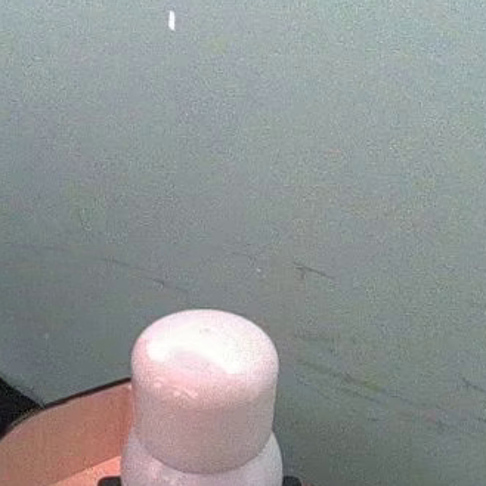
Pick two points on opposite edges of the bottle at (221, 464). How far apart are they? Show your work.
Physical size ≈ 3.8 cm
Opposite edges: (121, 468), (280, 462)
Size in the image = √((280 - 121)² + (468 - 462)²) = 159 px
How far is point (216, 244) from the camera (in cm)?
40.3
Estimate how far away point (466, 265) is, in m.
0.293
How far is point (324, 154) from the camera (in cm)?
33.3
